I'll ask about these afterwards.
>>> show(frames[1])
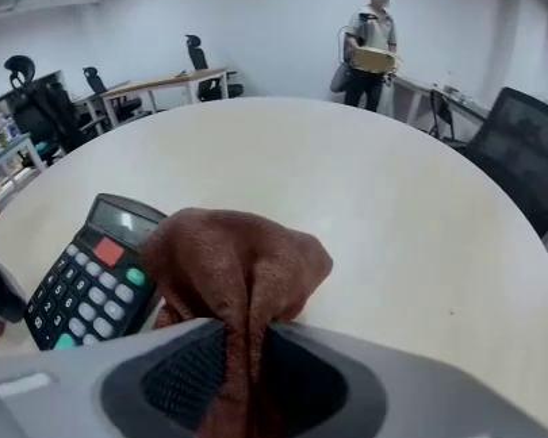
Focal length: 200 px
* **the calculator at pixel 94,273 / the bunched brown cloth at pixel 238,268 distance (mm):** 122
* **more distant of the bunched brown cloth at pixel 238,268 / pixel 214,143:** pixel 214,143
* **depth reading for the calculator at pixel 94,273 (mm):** 119
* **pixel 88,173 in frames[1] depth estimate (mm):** 286
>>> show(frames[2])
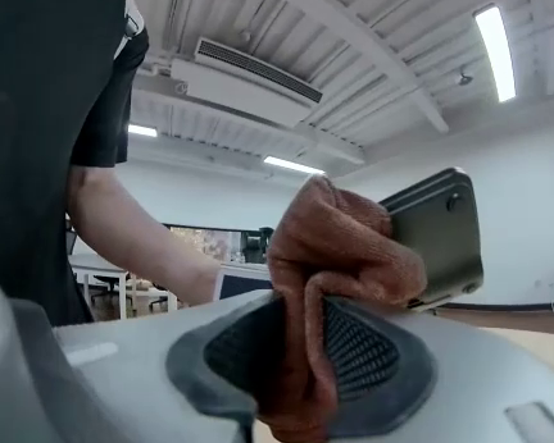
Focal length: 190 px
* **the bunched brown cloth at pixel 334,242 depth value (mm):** 101
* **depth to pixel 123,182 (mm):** 3052
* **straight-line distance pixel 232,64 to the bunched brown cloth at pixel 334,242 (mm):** 2066
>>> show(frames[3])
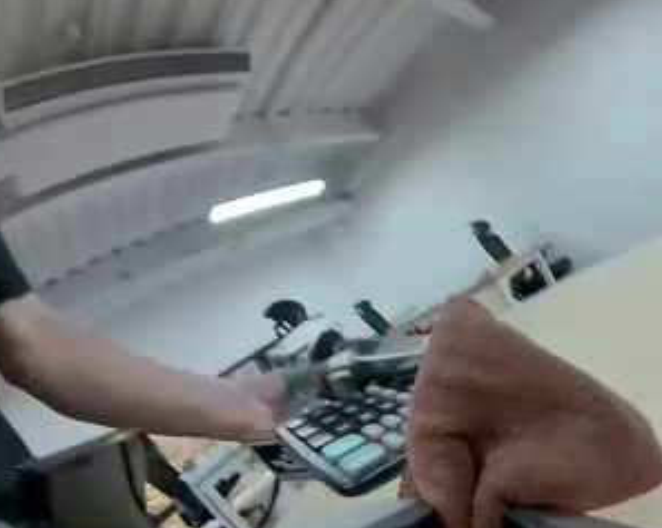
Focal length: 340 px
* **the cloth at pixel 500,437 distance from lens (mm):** 84
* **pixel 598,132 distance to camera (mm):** 2204
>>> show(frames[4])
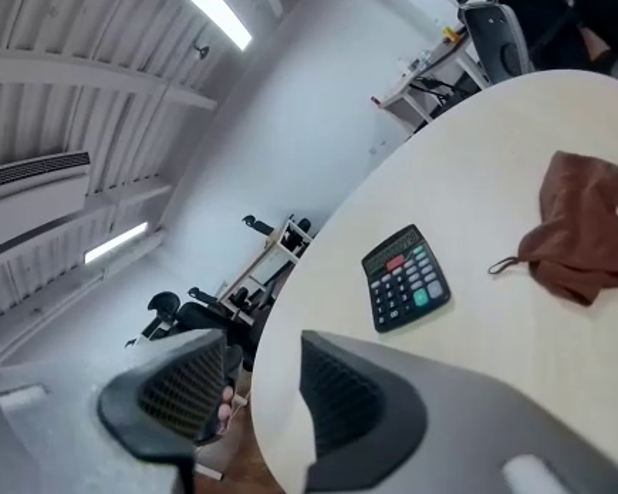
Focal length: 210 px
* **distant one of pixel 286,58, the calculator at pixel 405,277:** pixel 286,58
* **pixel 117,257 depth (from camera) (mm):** 2698
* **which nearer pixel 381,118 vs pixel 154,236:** pixel 381,118
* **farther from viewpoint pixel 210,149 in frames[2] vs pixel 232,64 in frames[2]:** pixel 210,149 in frames[2]
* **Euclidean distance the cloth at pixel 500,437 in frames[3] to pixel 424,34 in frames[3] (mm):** 3654
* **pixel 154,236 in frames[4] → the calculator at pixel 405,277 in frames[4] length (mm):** 4552
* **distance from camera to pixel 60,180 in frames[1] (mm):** 272
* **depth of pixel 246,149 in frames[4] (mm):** 3034
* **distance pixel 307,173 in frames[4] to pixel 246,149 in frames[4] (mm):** 1041
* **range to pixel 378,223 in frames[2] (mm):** 106
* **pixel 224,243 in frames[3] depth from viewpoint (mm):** 3840
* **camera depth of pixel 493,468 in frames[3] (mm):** 79
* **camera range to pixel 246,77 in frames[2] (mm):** 1658
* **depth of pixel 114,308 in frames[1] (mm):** 107
